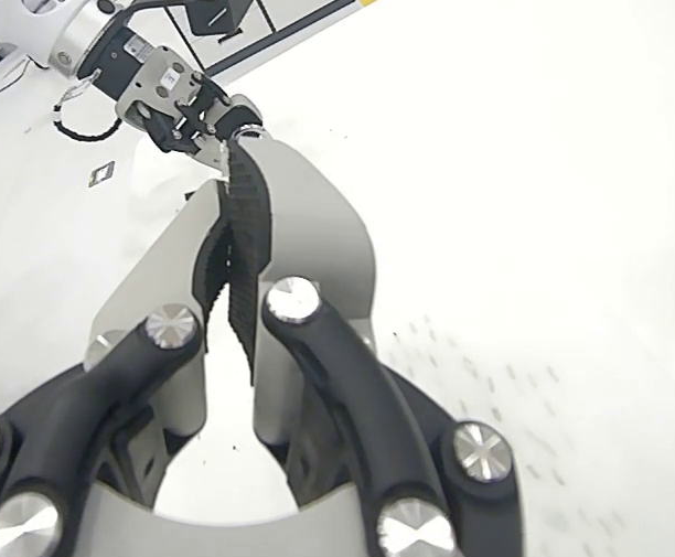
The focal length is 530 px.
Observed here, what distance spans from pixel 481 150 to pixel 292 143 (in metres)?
0.179

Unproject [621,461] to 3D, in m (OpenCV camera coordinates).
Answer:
(0.117, 0.075, 0.268)

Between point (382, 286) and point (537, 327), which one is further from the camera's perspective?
point (382, 286)

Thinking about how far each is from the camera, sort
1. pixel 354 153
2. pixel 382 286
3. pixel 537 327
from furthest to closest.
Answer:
pixel 354 153, pixel 382 286, pixel 537 327

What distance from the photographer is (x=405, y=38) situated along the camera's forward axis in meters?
0.554

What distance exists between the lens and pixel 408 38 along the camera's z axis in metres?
0.552

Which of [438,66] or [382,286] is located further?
[438,66]

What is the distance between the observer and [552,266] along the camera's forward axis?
0.337 m

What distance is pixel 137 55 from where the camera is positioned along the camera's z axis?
38.1 centimetres

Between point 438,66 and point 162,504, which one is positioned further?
point 438,66

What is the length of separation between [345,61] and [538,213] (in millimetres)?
305

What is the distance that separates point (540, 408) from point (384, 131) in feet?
0.867

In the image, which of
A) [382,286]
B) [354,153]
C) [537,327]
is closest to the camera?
[537,327]

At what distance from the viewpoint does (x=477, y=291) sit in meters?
0.344

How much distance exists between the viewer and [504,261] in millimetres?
349

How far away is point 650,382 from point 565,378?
34mm

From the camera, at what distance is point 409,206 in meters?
0.407

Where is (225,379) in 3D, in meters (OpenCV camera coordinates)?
(-0.074, 0.070, 0.374)

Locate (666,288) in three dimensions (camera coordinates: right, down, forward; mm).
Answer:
(161, 3, 308)

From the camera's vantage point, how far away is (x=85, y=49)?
0.353 m

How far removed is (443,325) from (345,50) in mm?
379

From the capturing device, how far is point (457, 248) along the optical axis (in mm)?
368

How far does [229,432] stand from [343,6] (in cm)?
232.0
